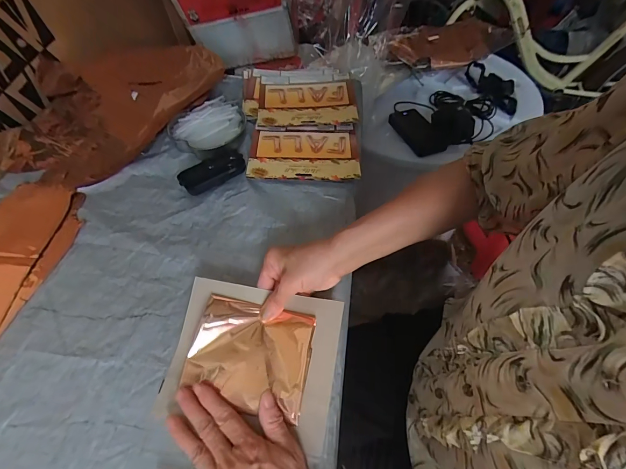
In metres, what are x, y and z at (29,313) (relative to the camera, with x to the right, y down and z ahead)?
(-0.372, 0.104, 0.424)

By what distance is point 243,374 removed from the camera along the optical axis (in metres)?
0.369

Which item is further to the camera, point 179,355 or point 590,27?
point 590,27

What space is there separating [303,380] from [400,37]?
977mm

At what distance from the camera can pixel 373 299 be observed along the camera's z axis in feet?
3.235

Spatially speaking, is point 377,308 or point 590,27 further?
point 590,27

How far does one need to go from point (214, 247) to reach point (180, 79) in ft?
1.333

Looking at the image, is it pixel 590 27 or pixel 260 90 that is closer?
pixel 260 90

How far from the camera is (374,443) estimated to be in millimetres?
473

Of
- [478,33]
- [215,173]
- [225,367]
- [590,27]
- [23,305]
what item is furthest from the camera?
[590,27]

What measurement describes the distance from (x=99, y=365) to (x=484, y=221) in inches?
19.88

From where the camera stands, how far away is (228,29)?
1.128 metres

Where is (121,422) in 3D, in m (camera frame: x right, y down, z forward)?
(-0.210, 0.206, 0.353)

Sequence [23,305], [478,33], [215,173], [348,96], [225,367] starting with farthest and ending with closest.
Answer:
[478,33]
[348,96]
[215,173]
[23,305]
[225,367]

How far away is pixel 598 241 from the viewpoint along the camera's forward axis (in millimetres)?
216

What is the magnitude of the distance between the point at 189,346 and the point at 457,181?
1.256ft

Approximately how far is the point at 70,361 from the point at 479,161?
0.549 metres

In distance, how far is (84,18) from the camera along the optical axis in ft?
2.823

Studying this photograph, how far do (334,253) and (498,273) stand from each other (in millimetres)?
166

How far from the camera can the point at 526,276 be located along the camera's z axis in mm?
263

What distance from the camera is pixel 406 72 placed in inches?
35.44

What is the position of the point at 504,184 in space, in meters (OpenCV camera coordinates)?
(0.210, -0.055, 0.354)

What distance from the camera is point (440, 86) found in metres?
0.926
